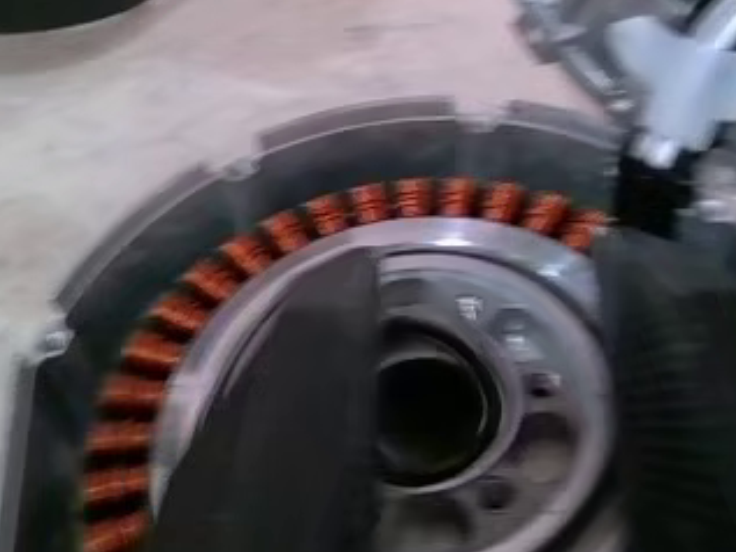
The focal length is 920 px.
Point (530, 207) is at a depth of 11.8 centimeters.
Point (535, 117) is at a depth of 12.4 centimeters.
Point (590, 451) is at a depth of 9.2 centimeters.
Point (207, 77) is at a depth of 18.8 centimeters.
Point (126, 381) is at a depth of 11.1 centimeters.
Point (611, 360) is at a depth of 8.6 centimeters.
